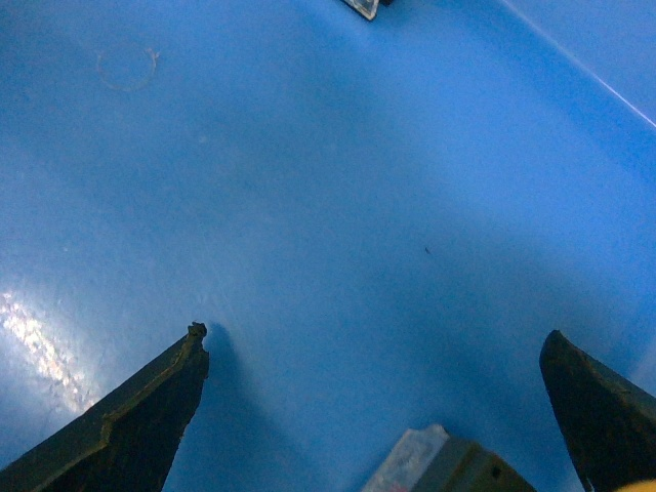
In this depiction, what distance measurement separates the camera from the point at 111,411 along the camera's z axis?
6.9cm

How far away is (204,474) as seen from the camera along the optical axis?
0.095 meters

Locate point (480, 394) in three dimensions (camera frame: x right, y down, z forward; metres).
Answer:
(0.039, 0.037, 0.108)

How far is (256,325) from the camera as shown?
105 mm

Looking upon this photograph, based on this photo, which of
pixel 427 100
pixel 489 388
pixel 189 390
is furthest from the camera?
pixel 427 100

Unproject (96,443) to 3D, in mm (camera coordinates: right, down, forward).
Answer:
(-37, 29, 63)

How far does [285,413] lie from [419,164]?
8.0cm

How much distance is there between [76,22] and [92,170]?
49 mm

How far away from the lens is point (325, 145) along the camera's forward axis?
0.397 feet

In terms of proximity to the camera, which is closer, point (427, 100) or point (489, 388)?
point (489, 388)

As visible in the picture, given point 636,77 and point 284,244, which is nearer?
point 284,244

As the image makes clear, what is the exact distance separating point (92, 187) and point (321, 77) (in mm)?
73

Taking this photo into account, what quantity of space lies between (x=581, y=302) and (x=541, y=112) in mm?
64

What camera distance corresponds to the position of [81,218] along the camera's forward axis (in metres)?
0.106

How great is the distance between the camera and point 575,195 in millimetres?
129

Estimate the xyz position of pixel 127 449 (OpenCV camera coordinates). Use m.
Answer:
(-0.035, 0.033, 0.069)

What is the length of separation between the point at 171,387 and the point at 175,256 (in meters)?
0.038

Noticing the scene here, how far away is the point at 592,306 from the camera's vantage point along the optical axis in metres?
0.121

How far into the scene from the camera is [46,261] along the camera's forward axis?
0.102 metres

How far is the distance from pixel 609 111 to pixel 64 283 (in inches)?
6.91

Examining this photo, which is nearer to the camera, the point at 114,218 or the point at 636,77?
the point at 114,218

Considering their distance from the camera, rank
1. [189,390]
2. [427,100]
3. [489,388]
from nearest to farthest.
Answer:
[189,390] < [489,388] < [427,100]

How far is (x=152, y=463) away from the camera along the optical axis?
0.077 m
